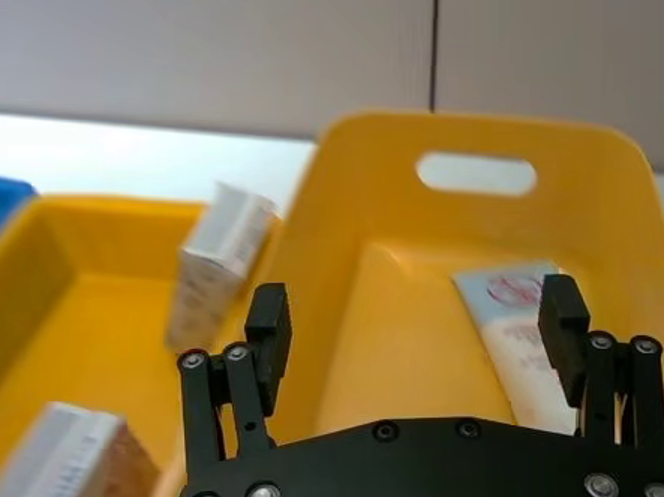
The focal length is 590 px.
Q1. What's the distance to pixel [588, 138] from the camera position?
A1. 0.354 metres

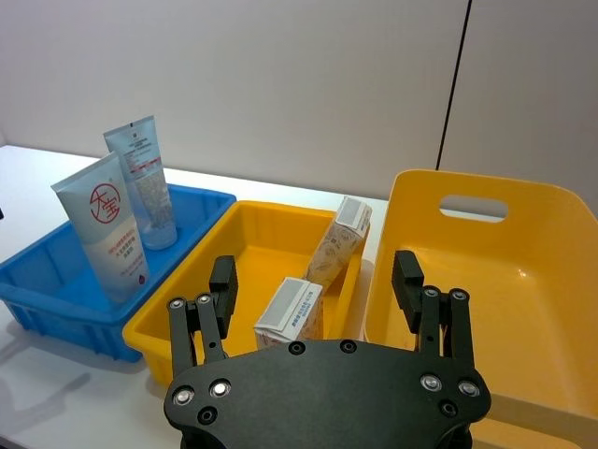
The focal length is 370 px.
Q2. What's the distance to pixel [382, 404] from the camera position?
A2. 0.104 metres

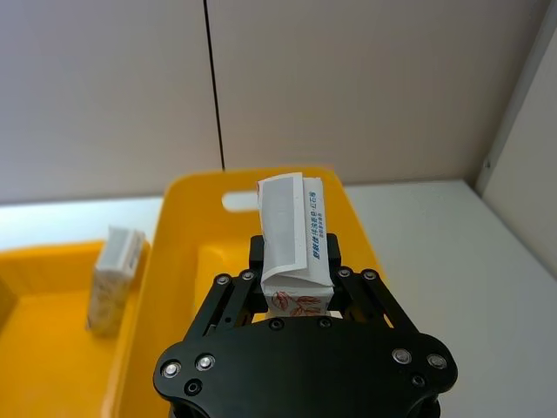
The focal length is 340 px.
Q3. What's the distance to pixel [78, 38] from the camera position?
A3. 0.372 metres

